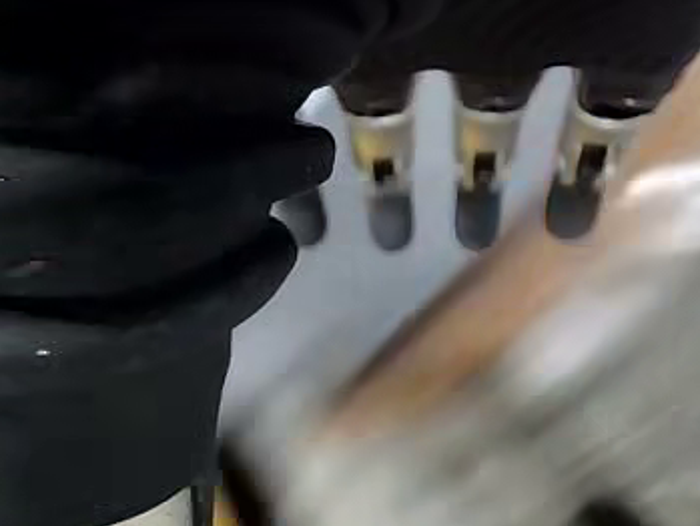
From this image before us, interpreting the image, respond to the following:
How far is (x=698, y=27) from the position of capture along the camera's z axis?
8.8 centimetres

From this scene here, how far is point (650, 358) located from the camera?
0.520 metres

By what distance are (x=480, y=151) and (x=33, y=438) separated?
13.4 cm

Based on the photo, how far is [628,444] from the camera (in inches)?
20.64

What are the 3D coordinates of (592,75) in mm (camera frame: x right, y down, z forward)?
(42, -32, 104)

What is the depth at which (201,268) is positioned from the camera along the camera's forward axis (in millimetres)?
64

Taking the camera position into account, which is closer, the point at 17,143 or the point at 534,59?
the point at 17,143

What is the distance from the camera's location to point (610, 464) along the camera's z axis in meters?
0.532

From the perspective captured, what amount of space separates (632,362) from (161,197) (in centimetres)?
55.3

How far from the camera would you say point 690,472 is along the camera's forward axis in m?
0.495

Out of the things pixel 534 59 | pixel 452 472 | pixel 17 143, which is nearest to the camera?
pixel 17 143

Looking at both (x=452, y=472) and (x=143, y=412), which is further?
(x=452, y=472)

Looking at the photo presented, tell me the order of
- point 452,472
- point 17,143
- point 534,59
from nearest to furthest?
point 17,143 < point 534,59 < point 452,472

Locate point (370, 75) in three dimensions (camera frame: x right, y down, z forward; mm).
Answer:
(4, -34, 115)

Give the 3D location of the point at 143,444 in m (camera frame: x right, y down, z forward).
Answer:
(-0.022, 0.019, 0.065)

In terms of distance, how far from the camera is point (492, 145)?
0.536 feet

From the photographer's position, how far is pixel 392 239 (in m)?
0.182

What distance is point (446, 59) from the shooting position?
3.92 inches

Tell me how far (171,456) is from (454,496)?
0.601m

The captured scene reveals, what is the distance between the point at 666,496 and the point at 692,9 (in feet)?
1.765

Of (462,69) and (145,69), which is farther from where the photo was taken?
(462,69)

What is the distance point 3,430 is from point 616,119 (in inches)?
4.72
